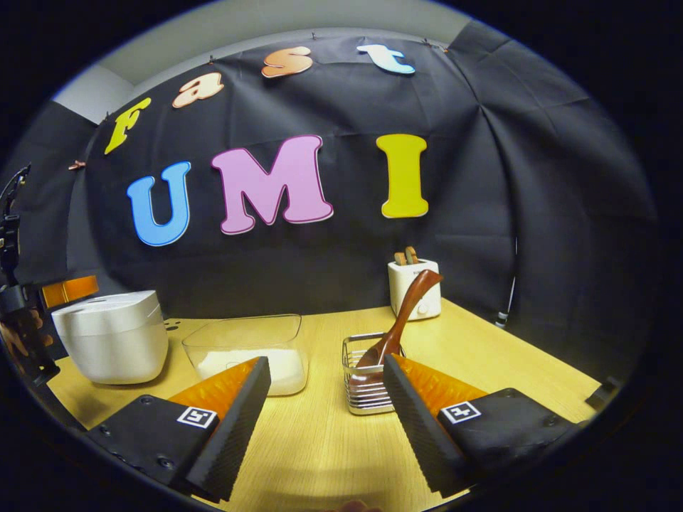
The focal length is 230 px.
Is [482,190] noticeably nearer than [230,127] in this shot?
No

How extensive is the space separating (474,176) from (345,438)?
851mm

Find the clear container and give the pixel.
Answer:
(248,352)

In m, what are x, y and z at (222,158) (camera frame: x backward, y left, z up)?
(-0.597, 0.363, 0.353)

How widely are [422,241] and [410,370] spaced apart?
661 mm

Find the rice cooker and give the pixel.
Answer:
[109, 334]

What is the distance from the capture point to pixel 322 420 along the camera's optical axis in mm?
231

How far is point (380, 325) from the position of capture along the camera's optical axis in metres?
0.597

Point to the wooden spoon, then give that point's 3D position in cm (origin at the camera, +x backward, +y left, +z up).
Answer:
(405, 313), at (-26.5, -7.8, -7.7)

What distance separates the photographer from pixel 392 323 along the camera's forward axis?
59.5 cm

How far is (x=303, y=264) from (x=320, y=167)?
13.47 inches

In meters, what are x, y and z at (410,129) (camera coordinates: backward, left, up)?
(-0.635, -0.241, 0.473)

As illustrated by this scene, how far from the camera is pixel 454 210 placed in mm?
683

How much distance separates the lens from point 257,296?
0.731m

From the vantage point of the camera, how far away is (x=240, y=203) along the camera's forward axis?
2.101 feet

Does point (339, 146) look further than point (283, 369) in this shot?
Yes

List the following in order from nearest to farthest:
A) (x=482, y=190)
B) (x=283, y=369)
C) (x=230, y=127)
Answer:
1. (x=283, y=369)
2. (x=230, y=127)
3. (x=482, y=190)

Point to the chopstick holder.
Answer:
(366, 387)

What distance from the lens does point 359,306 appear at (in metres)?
0.762

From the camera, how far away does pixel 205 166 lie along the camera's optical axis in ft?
1.954

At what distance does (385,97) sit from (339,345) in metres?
0.878
